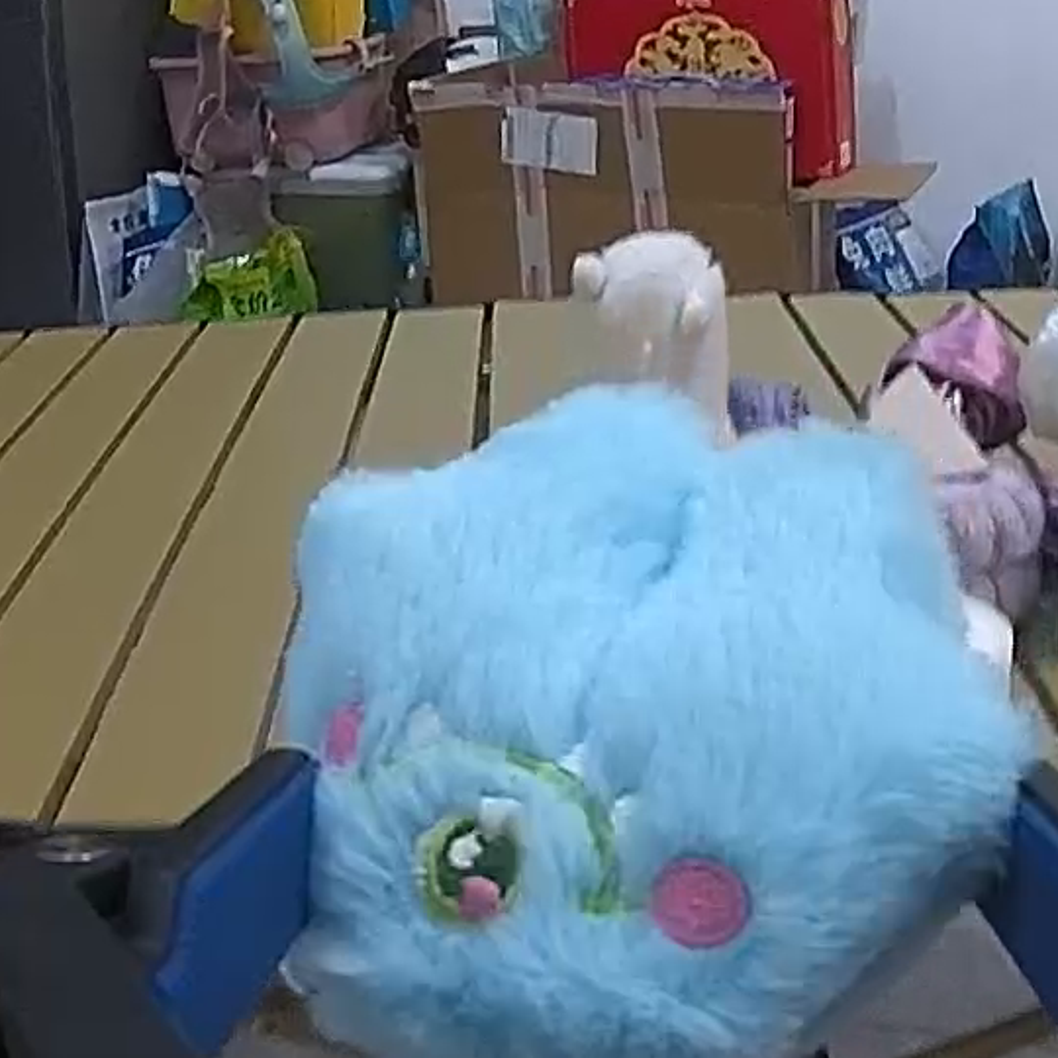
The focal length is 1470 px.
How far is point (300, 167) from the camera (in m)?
2.388
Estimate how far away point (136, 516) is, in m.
0.601
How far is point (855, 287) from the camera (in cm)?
228.6
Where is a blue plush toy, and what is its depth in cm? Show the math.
Position in the image: (657, 733)
Endpoints: (317, 760), (1032, 738)
Span in pixels = √((1032 - 317)² + (760 - 738)²) = 715 px
True span ≈ 7.1 cm
Depth = focal length · true span / span in pixels = 1470 · 7.1 / 715 = 14.6 cm
